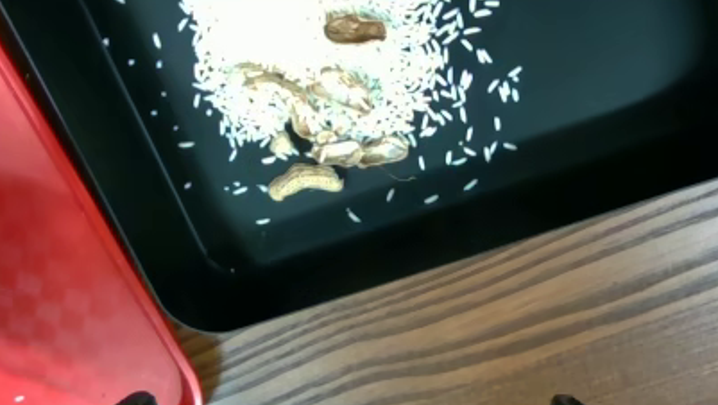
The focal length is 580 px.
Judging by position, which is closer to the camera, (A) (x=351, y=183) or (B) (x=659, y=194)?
(B) (x=659, y=194)

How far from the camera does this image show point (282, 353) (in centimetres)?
29.5

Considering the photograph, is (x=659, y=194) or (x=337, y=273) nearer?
(x=659, y=194)

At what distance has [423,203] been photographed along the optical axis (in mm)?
263

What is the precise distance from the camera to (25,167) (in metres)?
0.264

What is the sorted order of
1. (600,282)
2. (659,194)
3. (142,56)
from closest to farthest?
(659,194)
(142,56)
(600,282)

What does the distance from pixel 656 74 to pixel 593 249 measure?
0.082 metres

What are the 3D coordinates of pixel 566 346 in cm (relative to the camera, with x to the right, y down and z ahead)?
(10.3, 7.1, 28.8)

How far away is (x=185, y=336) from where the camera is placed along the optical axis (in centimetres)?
29.4

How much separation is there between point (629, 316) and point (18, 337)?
0.307 m

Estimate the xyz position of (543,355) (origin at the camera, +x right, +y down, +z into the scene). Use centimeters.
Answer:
(9.2, 7.6, 29.0)

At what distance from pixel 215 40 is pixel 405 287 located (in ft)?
0.465

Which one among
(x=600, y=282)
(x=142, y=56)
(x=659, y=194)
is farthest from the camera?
(x=600, y=282)

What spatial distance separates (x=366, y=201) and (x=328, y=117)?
42 mm

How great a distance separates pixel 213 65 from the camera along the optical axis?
0.805ft

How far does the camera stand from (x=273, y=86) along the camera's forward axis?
0.242 meters

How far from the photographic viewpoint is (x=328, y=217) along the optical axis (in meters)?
0.267

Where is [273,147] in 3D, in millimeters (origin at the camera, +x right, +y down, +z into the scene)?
(-38, -24, 257)

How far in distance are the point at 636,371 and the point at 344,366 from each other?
0.147m

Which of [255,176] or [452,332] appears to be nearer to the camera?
[255,176]

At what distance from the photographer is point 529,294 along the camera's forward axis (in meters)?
0.279

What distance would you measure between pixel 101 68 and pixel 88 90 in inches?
0.60

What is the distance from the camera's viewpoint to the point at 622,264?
273 millimetres
